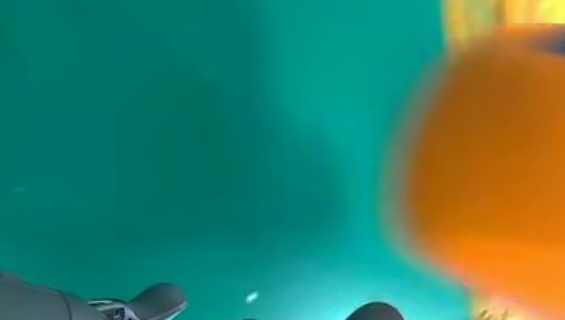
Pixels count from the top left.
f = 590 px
distance camera the point at x=413, y=12
Roughly is fine. Don't use digits.
=> Twenty-four centimetres.
Which is the far one, the point at x=367, y=108 or the point at x=38, y=6?
=> The point at x=367, y=108.
How far does the point at x=108, y=29 lie from the point of view of this shot? Roughly is fine. Don't use digits.
=> Eighteen centimetres.
What's the z-distance of the point at x=96, y=290 from the camera? Roughly is fine. Don't use digits.
=> Twenty-one centimetres.
Give me the depth of the point at x=49, y=114. Roughly is fine. Don't use digits.
=> Eighteen centimetres.
Checking: how far is the point at x=371, y=19 from my camera right now? Roughly is fine. Don't use digits.
=> Twenty-three centimetres.
